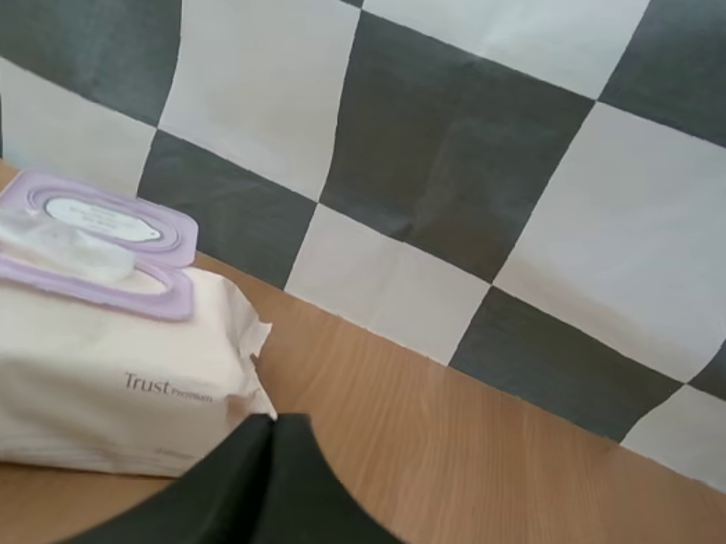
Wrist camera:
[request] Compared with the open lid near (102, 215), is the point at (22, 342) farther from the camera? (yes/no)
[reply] no
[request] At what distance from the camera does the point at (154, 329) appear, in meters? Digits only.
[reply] 0.243
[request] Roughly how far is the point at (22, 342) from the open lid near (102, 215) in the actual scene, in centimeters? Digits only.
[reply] 12.4
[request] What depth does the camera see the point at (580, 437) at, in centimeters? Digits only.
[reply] 43.9
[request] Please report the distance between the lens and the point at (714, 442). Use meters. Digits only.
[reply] 0.422
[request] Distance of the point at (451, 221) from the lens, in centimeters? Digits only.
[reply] 40.7
